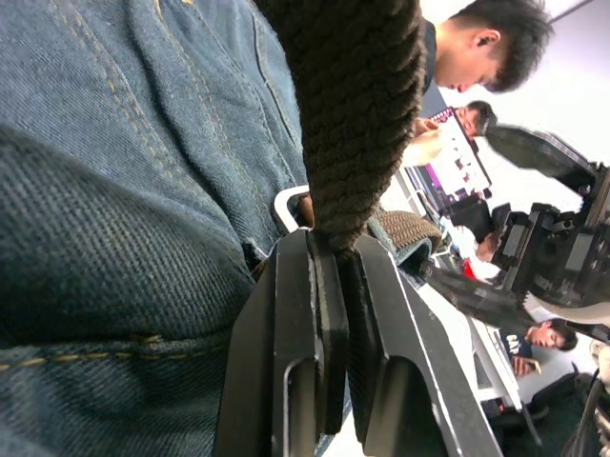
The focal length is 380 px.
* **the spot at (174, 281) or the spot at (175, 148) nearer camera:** The spot at (174, 281)
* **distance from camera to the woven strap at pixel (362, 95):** 6.4 cm
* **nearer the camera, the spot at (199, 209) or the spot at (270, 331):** The spot at (270, 331)
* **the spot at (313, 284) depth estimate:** 6.9 cm
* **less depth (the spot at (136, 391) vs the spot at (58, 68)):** The spot at (136, 391)
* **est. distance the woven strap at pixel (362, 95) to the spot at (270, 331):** 4.3 cm
